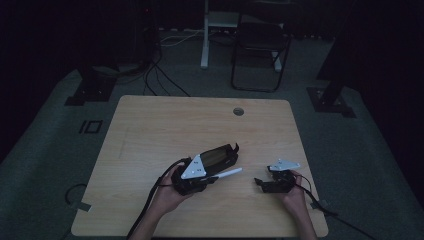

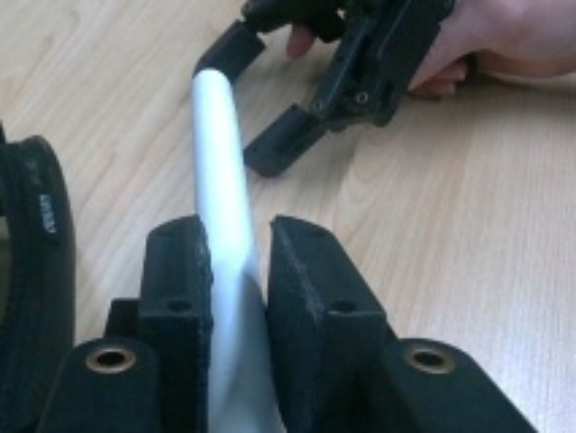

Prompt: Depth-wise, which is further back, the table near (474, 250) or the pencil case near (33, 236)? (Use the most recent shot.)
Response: table

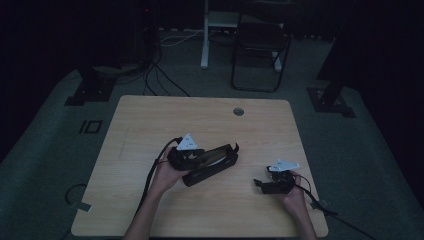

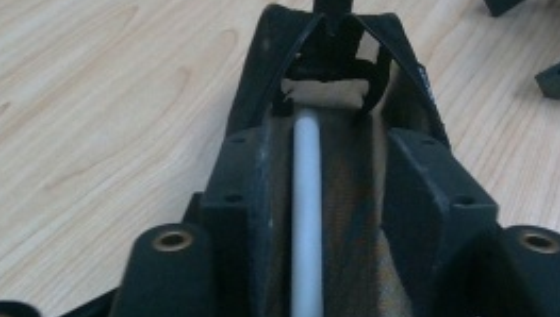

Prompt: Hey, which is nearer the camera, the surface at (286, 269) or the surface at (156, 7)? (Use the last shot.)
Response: surface at (286, 269)

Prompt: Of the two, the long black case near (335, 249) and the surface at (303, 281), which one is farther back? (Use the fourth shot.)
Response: long black case near (335, 249)

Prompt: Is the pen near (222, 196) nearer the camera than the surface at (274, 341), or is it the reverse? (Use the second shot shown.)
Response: surface at (274, 341)

